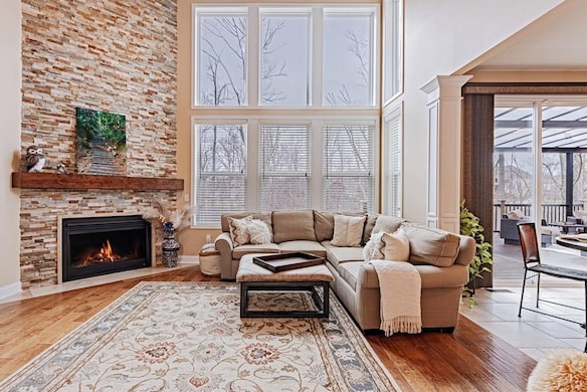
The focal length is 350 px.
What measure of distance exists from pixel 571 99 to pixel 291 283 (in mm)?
4460

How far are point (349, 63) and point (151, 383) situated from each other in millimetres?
5612

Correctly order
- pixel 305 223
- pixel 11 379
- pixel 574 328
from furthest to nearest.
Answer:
pixel 305 223 > pixel 574 328 > pixel 11 379

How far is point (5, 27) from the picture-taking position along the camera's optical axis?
3.97m

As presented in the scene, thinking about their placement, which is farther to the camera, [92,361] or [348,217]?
[348,217]

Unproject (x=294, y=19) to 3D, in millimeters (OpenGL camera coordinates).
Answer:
(5, 3080, -6103)

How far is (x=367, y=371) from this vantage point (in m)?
2.39

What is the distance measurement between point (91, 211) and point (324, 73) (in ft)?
14.1

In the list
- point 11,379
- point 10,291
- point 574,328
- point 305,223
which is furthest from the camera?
point 305,223

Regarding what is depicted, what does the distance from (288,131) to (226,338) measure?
395 centimetres

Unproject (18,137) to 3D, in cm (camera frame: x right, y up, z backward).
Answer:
(-335, 72, -416)

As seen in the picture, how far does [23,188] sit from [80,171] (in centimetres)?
71

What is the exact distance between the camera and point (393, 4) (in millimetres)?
5669

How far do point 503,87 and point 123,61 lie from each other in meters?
5.35

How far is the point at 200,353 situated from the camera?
2608mm

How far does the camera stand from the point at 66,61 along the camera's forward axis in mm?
4633

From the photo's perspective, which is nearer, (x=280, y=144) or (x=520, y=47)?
(x=520, y=47)

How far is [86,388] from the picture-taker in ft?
6.96

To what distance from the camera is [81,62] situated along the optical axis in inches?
188

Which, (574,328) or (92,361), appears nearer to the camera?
(92,361)

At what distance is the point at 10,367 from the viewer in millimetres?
2360

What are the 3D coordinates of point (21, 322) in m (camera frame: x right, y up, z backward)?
(-2.57, -1.19, -3.21)

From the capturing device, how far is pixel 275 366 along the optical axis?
2.43 meters
